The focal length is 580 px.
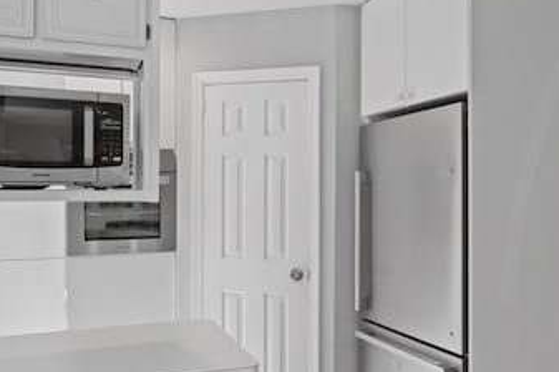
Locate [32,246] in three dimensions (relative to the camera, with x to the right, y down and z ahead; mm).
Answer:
(-1442, 355, 3404)

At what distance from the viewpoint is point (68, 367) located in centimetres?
168

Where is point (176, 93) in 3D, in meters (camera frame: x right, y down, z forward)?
(-0.59, -0.52, 3.34)

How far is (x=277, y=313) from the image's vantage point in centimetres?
324

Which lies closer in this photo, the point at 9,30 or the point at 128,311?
the point at 9,30

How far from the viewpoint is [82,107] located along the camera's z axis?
1.86 m

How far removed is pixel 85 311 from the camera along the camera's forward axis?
10.6 feet

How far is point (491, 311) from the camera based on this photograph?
2304mm

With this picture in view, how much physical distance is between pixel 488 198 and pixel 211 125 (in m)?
1.63

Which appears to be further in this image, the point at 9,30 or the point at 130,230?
the point at 130,230

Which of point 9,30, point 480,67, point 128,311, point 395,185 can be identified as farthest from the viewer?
point 128,311

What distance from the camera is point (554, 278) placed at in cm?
242

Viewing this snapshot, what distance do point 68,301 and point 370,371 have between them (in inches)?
66.2

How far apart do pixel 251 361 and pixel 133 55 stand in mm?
1056

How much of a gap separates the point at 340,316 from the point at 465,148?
4.12ft

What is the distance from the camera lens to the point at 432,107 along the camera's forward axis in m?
2.64

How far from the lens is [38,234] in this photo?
342cm

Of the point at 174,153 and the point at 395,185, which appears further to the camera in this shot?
the point at 174,153

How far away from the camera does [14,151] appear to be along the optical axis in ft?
5.87

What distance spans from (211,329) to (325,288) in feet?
3.73

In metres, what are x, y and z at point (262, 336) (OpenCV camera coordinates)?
(-0.09, 0.85, 3.27)

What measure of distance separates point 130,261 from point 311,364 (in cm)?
116

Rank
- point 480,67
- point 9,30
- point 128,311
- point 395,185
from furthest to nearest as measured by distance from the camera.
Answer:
point 128,311 → point 395,185 → point 480,67 → point 9,30
